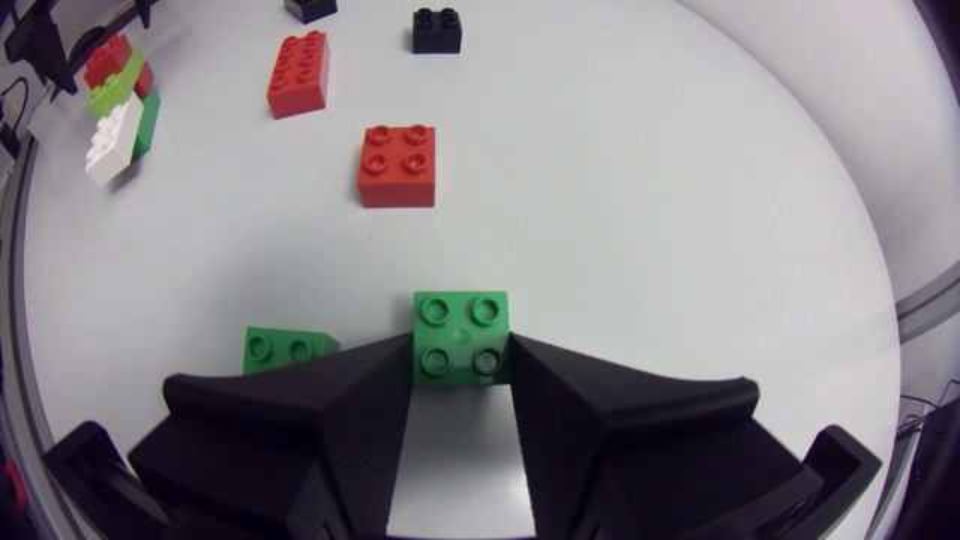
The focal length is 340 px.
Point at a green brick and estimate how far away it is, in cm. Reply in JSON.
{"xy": [461, 321], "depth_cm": 10.8}
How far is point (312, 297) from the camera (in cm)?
12.6
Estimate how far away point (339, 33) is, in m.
0.202
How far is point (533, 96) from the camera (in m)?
0.185
